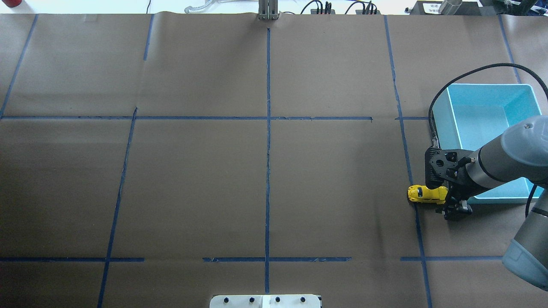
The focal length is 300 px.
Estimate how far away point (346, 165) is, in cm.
84.9
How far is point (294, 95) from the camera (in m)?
0.927
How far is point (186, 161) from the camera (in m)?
0.850
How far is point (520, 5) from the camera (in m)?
1.119
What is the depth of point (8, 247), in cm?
76.0
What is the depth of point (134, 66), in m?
0.962
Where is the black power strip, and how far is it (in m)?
(370, 10), 1.133 m
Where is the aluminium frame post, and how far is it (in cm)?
(268, 10), 99.3 cm
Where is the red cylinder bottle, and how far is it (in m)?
(10, 3), 1.163 m
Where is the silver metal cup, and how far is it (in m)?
(447, 7), 1.073 m
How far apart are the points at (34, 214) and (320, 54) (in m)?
0.940
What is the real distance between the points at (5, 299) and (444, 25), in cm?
148.8
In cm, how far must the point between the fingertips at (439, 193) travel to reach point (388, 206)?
13.1
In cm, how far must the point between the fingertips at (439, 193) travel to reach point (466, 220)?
15.2
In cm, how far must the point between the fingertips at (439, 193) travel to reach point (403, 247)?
16.4
